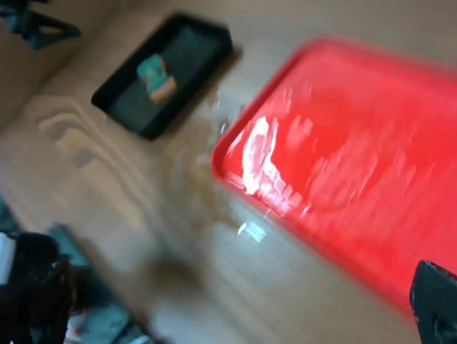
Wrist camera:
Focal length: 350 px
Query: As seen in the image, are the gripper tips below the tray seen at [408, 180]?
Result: yes
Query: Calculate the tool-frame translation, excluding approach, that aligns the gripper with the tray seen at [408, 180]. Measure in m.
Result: 0.205 metres right, 0.148 metres down
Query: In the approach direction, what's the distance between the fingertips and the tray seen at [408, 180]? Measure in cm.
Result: 31.1 centimetres
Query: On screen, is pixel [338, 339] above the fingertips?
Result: no
